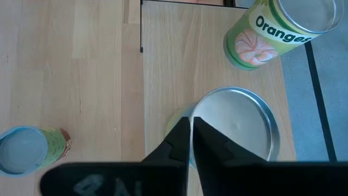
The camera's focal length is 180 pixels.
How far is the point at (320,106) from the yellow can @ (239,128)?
~179.1 cm
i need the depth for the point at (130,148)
~33.0 cm
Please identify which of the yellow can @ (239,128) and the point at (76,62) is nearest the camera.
The yellow can @ (239,128)
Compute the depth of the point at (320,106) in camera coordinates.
~147.7 cm
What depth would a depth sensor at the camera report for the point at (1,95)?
~30.9 cm
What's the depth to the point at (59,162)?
~30.6 cm
